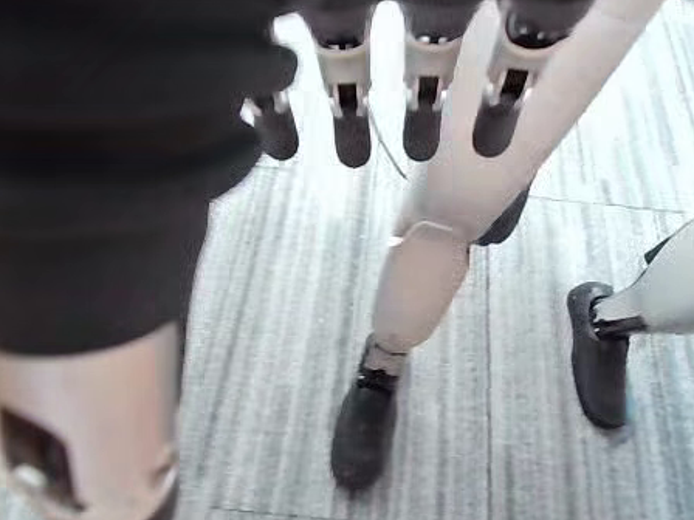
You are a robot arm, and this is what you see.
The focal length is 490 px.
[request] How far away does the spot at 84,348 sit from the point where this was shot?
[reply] 0.087 m
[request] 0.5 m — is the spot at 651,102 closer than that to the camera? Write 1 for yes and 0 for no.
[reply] 0
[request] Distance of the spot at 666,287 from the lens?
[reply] 0.498 m
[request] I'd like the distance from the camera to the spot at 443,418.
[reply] 0.626 m
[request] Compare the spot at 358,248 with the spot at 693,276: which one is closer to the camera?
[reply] The spot at 693,276
